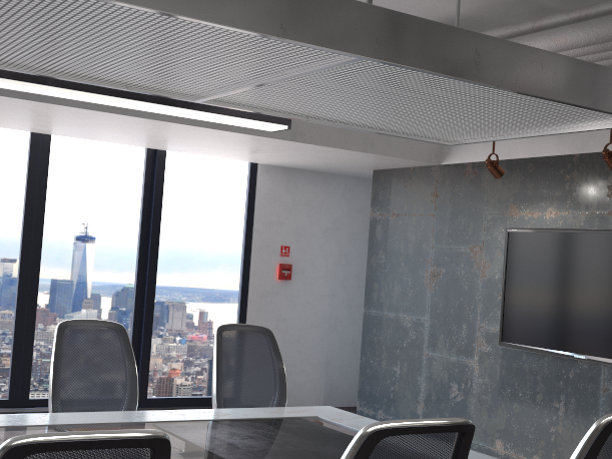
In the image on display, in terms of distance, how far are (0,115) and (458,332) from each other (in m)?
4.24

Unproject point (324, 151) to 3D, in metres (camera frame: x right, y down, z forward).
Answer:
(0.16, -0.68, 7.81)

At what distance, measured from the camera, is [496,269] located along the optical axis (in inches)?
295

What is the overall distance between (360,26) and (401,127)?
169 centimetres

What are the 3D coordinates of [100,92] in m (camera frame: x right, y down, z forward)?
(-1.23, -0.82, 5.27)

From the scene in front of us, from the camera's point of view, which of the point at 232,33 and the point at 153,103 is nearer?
the point at 232,33

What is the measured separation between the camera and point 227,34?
3021 millimetres

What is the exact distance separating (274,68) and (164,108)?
7.00ft

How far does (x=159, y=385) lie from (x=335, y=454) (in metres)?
5.14

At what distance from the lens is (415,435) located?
2.49m

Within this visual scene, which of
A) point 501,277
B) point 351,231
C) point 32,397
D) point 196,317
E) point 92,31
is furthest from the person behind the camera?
point 351,231

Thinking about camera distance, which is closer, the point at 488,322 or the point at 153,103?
the point at 153,103

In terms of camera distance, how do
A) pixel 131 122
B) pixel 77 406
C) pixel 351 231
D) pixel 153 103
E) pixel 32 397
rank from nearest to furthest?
1. pixel 77 406
2. pixel 153 103
3. pixel 131 122
4. pixel 32 397
5. pixel 351 231

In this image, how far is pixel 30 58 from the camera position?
3.62 meters

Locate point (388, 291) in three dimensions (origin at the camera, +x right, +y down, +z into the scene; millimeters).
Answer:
(792, 596, 8654)

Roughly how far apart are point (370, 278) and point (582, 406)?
9.05ft

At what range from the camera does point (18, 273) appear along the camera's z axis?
7.98 m

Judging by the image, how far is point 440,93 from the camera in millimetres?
3800

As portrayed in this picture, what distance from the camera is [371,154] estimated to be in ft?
25.6

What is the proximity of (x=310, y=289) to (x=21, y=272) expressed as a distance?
311 cm

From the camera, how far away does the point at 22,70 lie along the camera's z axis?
3.80m

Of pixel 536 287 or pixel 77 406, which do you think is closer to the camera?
pixel 77 406

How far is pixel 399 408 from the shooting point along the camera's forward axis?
8377 mm
